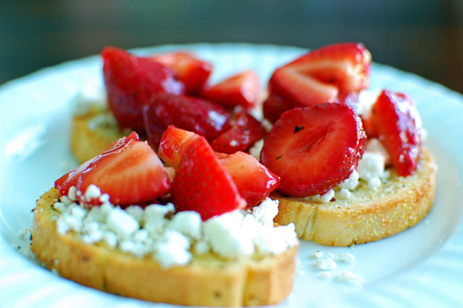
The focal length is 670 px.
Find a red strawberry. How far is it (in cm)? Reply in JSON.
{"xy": [121, 174], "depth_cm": 19.5}
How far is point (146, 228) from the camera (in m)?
0.188
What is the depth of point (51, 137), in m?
0.291
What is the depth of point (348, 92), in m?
0.253
